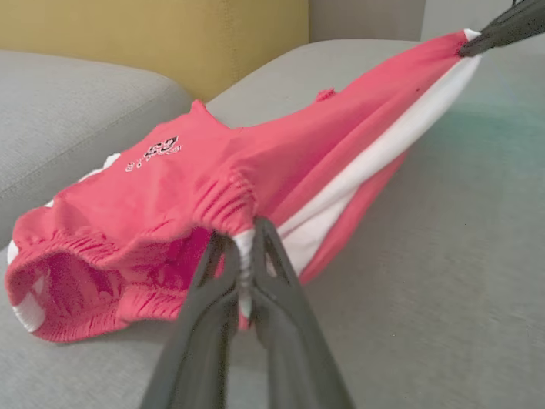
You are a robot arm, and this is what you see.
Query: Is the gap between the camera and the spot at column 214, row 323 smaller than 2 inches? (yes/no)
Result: No
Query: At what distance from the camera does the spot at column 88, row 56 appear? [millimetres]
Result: 813 millimetres
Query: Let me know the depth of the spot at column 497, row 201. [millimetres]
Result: 268 millimetres
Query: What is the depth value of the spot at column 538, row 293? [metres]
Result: 0.213 metres
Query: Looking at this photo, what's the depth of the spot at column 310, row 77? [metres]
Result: 0.476 metres
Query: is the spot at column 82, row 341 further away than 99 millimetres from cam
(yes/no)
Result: Yes
